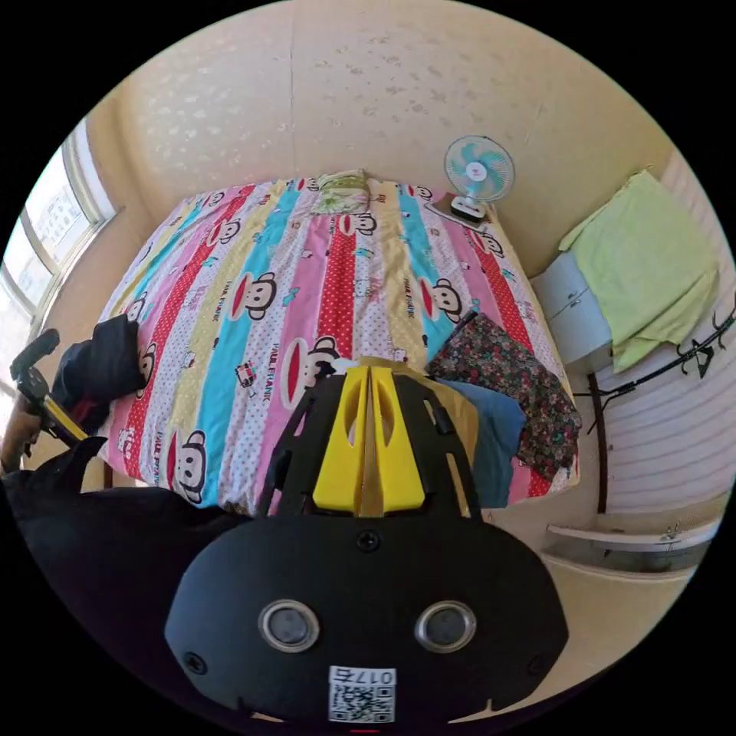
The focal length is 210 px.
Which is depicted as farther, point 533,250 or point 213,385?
point 533,250

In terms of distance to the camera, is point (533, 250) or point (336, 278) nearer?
point (336, 278)

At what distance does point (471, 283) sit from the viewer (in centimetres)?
70.5

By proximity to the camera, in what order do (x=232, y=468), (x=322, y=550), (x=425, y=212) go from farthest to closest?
(x=425, y=212)
(x=232, y=468)
(x=322, y=550)

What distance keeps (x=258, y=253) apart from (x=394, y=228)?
0.560 meters

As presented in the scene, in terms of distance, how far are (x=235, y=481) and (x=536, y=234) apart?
2.091 meters

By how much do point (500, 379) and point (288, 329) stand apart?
24.18 inches

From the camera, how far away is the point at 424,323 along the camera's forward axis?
2.037 ft

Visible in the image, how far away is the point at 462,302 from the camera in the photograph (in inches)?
26.20

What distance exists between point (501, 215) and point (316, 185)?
3.789 feet

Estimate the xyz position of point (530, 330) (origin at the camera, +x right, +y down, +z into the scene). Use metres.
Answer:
(0.586, -0.158, 0.647)

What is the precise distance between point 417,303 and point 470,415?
15.57 inches

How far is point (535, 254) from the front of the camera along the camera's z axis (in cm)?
124.9

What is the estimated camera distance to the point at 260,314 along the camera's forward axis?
0.591 meters

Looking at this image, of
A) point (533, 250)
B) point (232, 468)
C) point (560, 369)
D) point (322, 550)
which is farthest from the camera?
point (533, 250)

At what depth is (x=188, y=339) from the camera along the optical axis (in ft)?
1.744

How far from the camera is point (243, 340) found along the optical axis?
21.95 inches

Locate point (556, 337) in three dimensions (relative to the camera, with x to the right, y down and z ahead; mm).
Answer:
(1452, -284, 1285)

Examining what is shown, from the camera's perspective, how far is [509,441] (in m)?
0.490

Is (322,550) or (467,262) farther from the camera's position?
(467,262)

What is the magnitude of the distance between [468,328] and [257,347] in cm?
61.9

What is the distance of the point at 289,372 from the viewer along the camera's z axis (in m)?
0.534

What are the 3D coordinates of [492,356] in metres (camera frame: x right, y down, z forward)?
(0.361, -0.053, 0.573)
